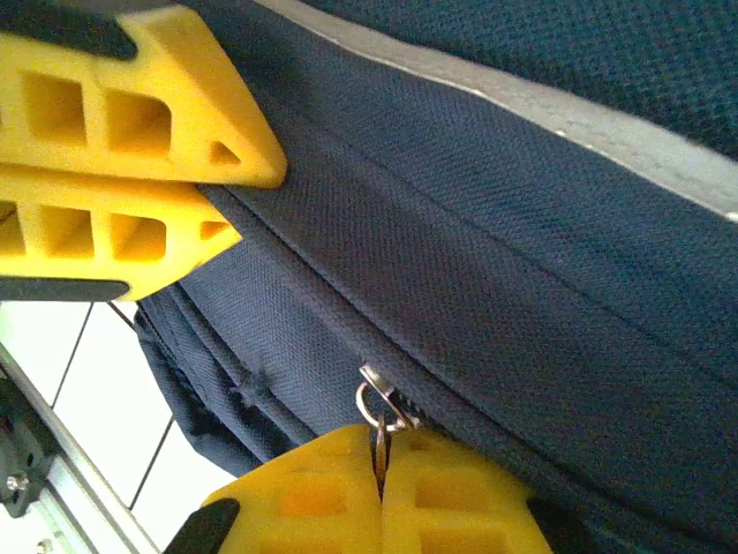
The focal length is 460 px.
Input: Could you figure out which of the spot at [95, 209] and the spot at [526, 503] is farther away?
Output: The spot at [95, 209].
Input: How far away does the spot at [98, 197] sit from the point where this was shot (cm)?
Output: 8.3cm.
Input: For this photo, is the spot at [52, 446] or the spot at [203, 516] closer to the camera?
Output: The spot at [203, 516].
